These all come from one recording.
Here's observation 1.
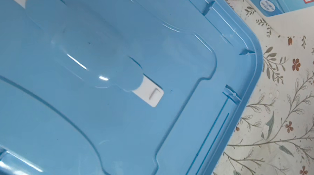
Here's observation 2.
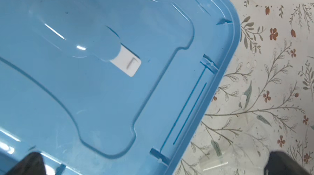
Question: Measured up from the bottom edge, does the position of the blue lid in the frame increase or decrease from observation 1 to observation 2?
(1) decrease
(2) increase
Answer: 2

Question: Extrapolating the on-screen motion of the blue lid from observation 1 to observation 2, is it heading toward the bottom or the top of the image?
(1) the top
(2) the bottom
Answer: 1

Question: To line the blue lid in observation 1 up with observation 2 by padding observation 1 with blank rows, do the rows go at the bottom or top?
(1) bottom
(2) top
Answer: 1

